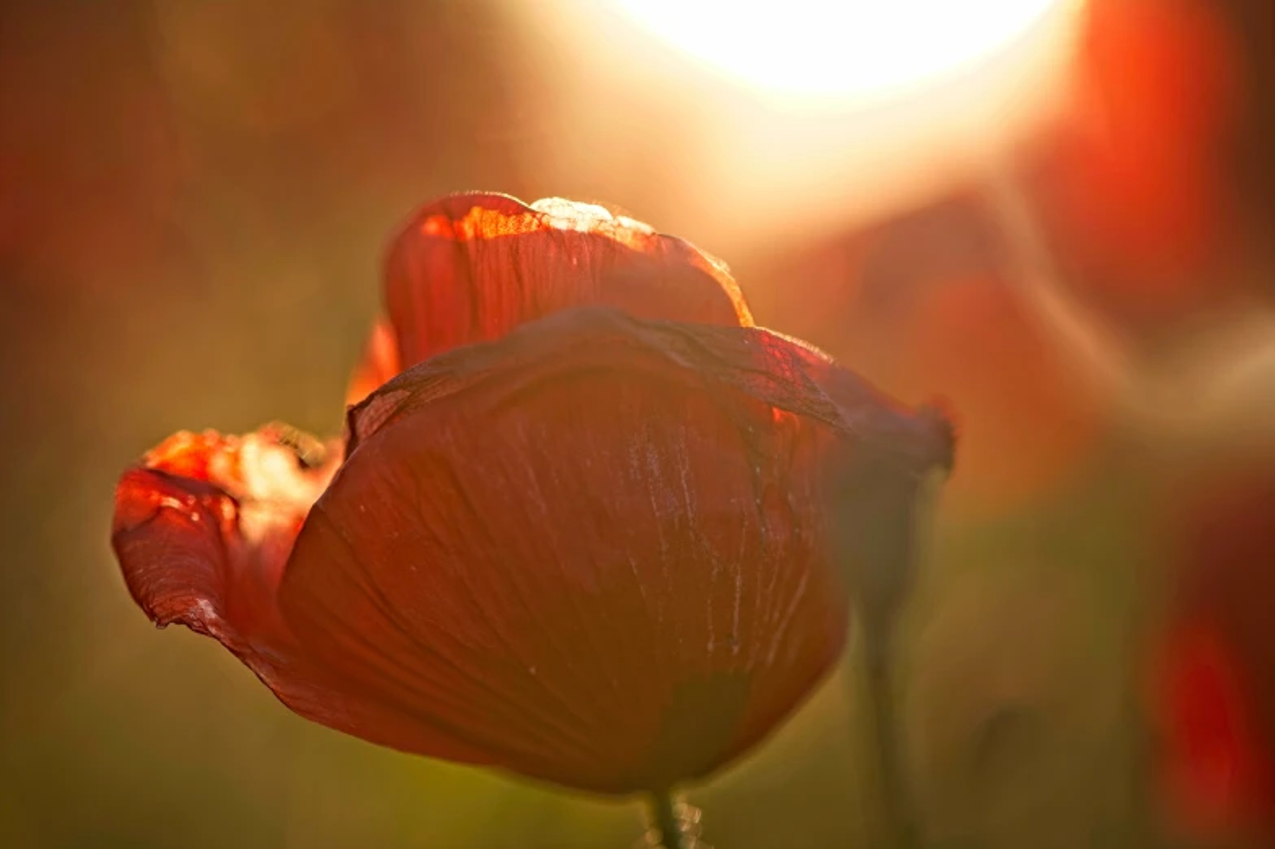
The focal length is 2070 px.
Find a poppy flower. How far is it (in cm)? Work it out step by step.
Location: (535, 508)
Opposite edges: (126, 573), (945, 449)
Size in the image = √((945 − 126)² + (573 − 449)²) = 828 px
Real size ≈ 6.0 cm
Distance = focal length × real size / size in the image = 2070 × 6.0 / 828 = 15.0 cm
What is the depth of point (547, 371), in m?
0.140
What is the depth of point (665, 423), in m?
0.143
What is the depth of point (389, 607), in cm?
14.8
